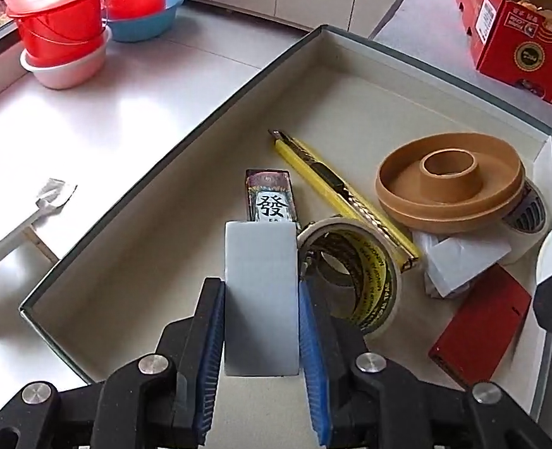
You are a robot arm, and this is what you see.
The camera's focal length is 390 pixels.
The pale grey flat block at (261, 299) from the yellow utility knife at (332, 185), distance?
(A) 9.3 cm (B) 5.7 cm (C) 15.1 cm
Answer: (A) 9.3 cm
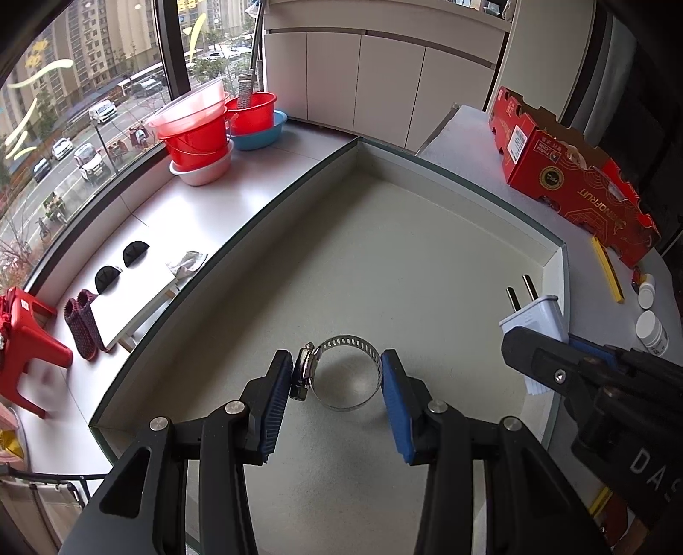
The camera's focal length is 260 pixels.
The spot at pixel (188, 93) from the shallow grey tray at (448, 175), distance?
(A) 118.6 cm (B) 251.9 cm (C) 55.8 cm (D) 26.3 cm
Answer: (A) 118.6 cm
